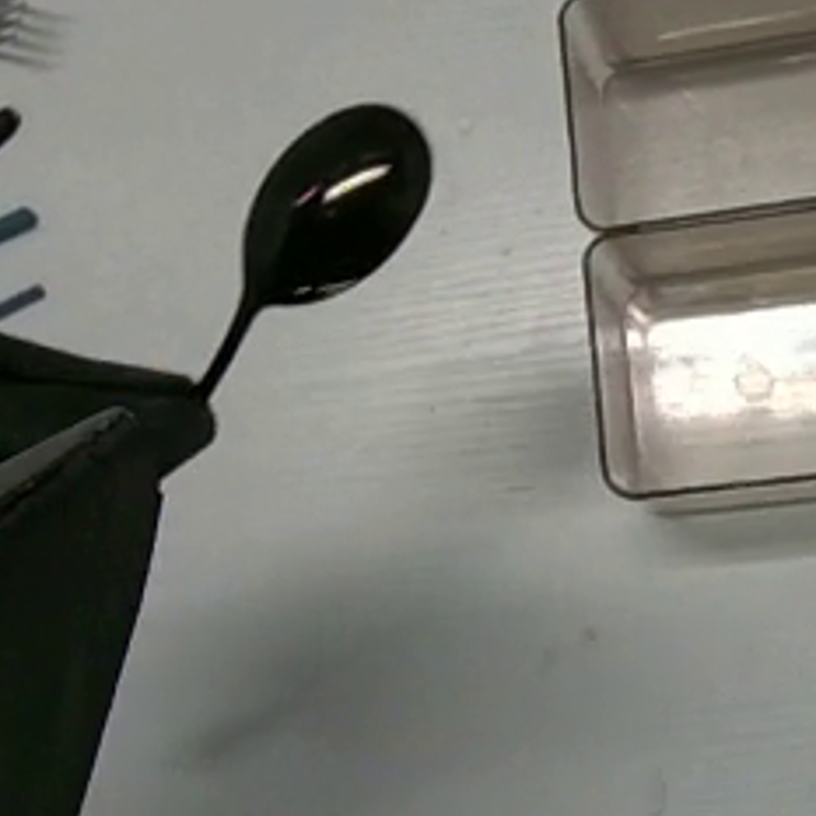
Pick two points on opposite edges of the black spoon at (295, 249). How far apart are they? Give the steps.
Physical span ≈ 2.6 cm
Edges: (254, 208), (338, 292)
Span in pixels = √((338 − 254)² + (292 − 208)²) = 119 px
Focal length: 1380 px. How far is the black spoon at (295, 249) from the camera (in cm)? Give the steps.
Depth = focal length × physical span / span in pixels = 1380 × 2.6 / 119 = 30.2 cm
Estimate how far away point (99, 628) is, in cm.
13.5
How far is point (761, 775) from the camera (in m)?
0.41
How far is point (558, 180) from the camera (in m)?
0.47
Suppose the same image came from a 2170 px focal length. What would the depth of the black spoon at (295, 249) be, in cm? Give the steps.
Depth = focal length × physical span / span in pixels = 2170 × 2.6 / 119 = 47.4 cm
